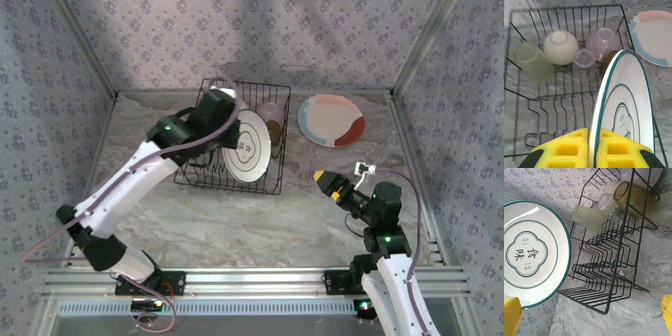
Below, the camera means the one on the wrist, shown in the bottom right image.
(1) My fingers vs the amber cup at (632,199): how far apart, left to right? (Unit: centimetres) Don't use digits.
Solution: right ten centimetres
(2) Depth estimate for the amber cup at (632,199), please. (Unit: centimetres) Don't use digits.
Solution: thirty-one centimetres
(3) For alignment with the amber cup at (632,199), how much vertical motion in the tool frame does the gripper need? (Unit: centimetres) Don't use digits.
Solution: up four centimetres
